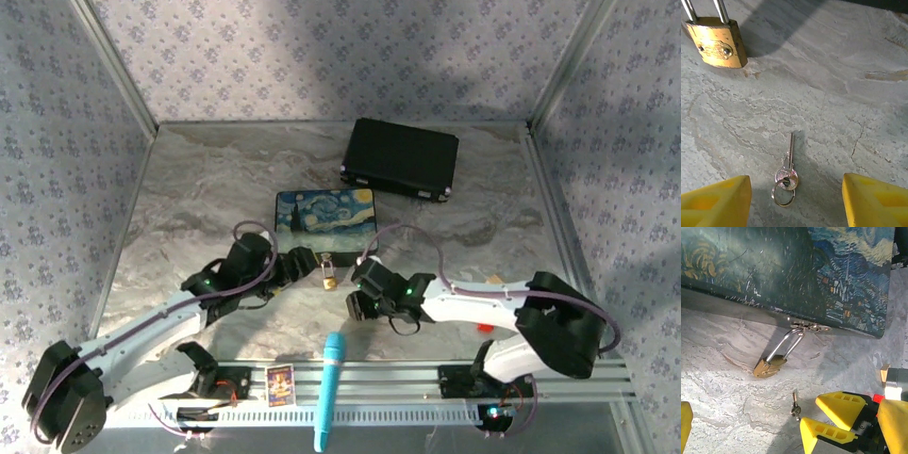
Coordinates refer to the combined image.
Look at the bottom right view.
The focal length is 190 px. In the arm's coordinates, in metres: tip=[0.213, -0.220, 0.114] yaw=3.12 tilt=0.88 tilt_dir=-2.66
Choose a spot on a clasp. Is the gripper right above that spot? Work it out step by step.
Clasp: pixel (809, 327)
Where the gripper would land: (699, 374)
Gap right in the picture ≈ 0.060 m
Gap up in the picture ≈ 0.040 m
Picture right, in the arm's axes = (cos(yaw), sin(yaw)) = (cos(3.12), sin(3.12)) = (-1.000, 0.022)
Picture up, in the arm's axes = (-sin(yaw), cos(yaw)) = (-0.022, -1.000)
Move = gap right × picture right + gap up × picture up = 0.060 × (-1.000, 0.022) + 0.040 × (-0.022, -1.000) = (-0.061, -0.039) m
New position = tip + move = (0.213, -0.220) + (-0.061, -0.039) = (0.152, -0.259) m
Distance to move = √((-0.061)² + (-0.039)²) = 0.072 m
Lined up (within 0.02 m)? 0.072 ≥ 0.02, so no
